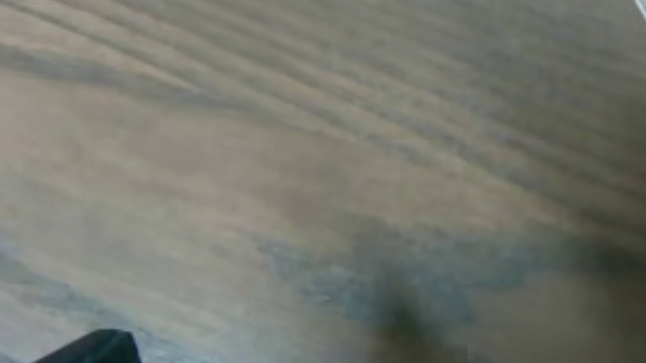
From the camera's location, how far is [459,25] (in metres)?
0.220

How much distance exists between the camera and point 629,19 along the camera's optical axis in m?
0.214

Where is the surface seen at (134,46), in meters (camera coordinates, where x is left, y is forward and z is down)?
(0.055, 0.232, -0.041)

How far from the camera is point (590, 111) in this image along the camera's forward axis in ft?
0.670

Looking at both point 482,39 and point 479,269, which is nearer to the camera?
point 479,269

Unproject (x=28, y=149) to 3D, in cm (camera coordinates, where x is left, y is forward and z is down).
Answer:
(8.0, 22.3, -1.0)

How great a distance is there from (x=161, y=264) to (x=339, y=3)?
9.2 cm

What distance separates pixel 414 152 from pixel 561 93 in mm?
47

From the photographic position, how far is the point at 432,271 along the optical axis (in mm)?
195

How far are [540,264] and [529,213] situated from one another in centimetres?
1.5

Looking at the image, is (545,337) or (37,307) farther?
(37,307)

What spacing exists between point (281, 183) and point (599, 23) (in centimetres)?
10.8

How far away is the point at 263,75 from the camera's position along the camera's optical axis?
222 mm

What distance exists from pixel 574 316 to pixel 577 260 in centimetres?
1.5

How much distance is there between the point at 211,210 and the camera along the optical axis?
20.9 centimetres

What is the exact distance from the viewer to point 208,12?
0.233 metres

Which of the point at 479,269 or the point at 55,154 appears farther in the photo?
the point at 55,154

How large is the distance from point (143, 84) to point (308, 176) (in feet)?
0.189

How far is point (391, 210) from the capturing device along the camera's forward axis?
20.2 centimetres

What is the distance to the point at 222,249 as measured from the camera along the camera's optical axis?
205 millimetres

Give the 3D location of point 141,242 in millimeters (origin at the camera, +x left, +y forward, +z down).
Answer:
(46, 209, 15)
